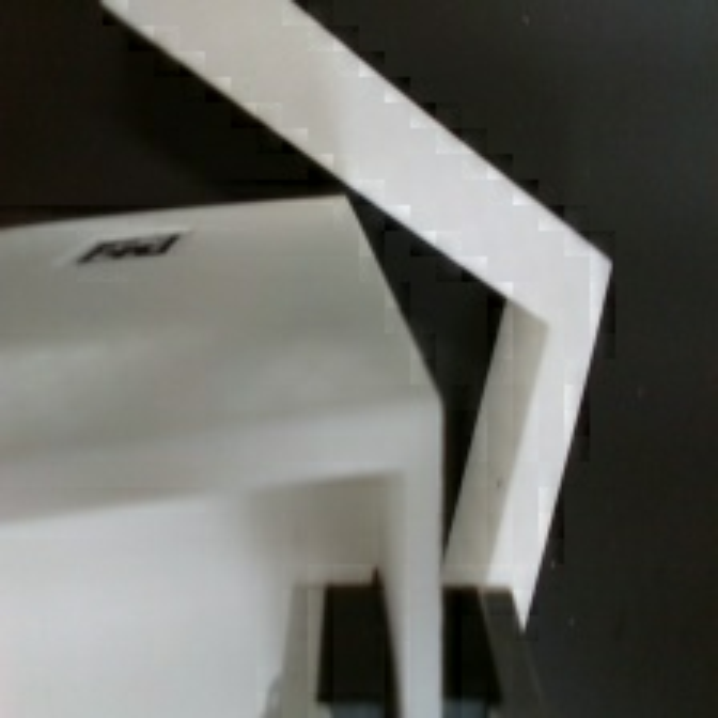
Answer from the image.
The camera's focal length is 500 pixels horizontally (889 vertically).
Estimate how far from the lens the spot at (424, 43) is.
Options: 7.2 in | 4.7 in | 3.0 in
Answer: 7.2 in
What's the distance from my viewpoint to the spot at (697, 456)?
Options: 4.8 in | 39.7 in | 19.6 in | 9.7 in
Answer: 9.7 in
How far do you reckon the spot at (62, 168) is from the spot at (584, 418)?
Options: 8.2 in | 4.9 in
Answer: 8.2 in
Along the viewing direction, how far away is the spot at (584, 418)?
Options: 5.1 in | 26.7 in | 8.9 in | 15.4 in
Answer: 8.9 in
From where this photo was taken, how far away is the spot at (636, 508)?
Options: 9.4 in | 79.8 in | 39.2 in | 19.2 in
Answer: 9.4 in
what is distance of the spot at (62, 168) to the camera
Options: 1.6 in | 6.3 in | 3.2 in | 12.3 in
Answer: 6.3 in
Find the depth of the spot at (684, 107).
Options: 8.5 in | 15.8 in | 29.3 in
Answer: 8.5 in
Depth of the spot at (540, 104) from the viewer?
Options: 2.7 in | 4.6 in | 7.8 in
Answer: 7.8 in
